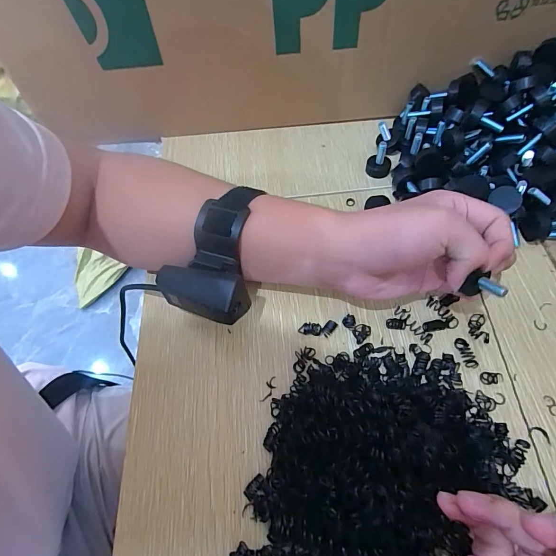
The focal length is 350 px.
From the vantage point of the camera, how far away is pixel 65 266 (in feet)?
4.224

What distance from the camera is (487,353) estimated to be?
0.260m

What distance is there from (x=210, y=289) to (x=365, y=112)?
28.7cm

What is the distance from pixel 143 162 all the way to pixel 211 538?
11.01 inches

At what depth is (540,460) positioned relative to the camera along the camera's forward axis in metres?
0.220

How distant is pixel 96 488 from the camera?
34.9 cm

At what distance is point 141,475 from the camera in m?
0.234

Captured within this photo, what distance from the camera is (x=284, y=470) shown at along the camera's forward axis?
8.43 inches

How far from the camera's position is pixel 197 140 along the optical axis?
0.417 meters

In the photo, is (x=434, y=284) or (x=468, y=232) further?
(x=434, y=284)

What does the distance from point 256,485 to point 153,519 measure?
0.069 metres

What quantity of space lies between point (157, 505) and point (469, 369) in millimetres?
235

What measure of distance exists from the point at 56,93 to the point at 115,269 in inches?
34.49

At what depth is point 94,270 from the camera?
1205 millimetres

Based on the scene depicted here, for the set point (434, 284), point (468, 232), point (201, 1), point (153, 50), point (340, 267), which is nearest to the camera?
point (468, 232)

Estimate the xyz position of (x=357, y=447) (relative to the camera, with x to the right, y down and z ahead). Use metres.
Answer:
(0.049, 0.104, 0.209)

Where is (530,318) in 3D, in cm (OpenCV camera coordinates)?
(20.1, 3.2, 27.3)

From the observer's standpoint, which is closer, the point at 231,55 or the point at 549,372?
the point at 549,372

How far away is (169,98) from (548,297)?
1.336 feet

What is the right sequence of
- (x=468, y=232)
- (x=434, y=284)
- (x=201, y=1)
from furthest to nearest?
(x=201, y=1) > (x=434, y=284) > (x=468, y=232)

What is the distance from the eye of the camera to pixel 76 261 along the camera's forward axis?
49.75 inches

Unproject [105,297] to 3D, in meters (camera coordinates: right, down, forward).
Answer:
(-0.574, 0.067, 1.165)

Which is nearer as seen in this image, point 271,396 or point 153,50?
point 271,396
